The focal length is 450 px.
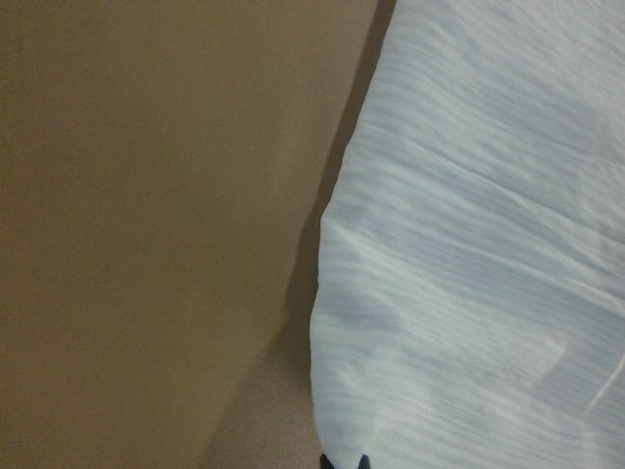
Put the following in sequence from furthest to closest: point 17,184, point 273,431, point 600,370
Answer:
point 600,370
point 273,431
point 17,184

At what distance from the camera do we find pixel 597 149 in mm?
207

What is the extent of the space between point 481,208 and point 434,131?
39mm

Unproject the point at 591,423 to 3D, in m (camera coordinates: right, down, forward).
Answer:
(0.134, 0.090, 0.218)

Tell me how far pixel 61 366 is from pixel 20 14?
0.411 ft

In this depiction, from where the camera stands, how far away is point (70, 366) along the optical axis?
0.167 m

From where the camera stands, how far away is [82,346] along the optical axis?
0.167 meters

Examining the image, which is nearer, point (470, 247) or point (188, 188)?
point (188, 188)

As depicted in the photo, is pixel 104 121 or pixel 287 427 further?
pixel 287 427

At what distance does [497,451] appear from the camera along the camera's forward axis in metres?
0.207

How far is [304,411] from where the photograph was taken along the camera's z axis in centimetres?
18.8

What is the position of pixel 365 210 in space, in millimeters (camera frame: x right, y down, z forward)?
(21, -11, 182)

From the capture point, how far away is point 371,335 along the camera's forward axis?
184 mm

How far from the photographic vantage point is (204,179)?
172mm

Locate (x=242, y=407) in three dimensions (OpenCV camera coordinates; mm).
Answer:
(-28, 68, 182)

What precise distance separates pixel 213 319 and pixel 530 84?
0.549 feet

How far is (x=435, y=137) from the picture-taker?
0.188 metres

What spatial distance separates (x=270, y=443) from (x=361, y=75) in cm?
15.4

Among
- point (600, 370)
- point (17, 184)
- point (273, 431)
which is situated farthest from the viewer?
point (600, 370)

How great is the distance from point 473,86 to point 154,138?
0.429 ft

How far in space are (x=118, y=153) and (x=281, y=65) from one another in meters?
0.069

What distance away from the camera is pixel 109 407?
0.561 ft
